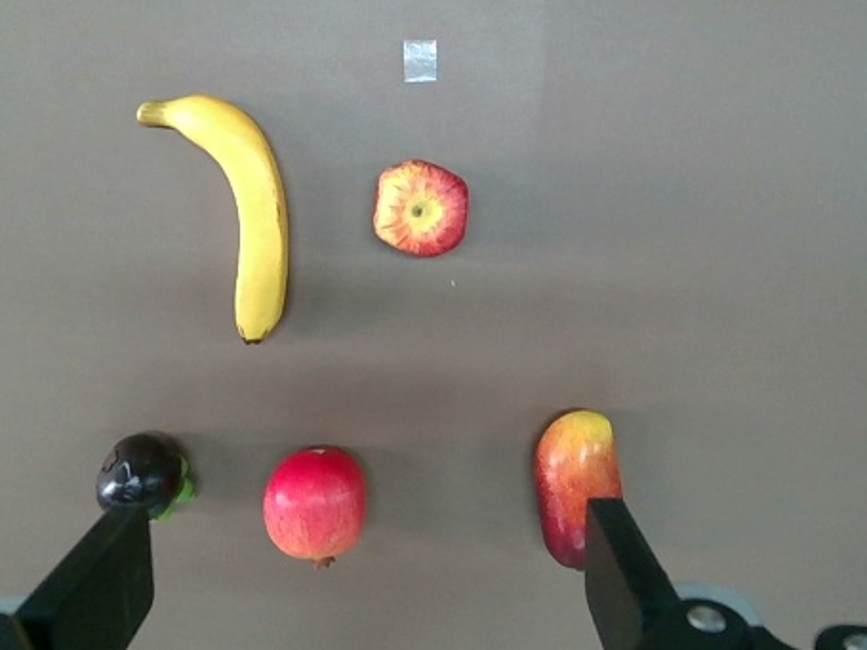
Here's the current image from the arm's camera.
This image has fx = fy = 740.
Query: How long is a straight line from the fingertips to the banana?
A: 0.813 m
B: 0.404 m
C: 0.201 m
Result: B
Query: Which ways, and how much each, should the gripper shift so its fingertips land on the apple at (x=420, y=220)?
A: 0.010 m right, 0.045 m up, 0.341 m forward
B: 0.010 m right, 0.045 m down, 0.341 m forward
Result: A
